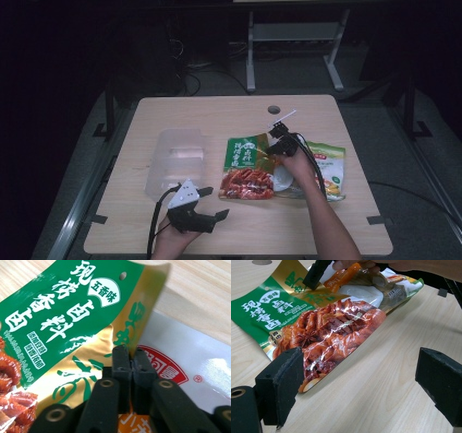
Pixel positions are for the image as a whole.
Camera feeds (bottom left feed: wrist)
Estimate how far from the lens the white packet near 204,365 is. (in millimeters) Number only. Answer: 125
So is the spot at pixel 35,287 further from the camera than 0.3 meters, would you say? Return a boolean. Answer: False
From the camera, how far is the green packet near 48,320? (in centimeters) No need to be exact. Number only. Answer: 14
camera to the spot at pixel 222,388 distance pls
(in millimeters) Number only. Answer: 120
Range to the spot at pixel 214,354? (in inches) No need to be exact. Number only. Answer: 5
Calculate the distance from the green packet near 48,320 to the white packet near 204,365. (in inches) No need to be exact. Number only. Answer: 5
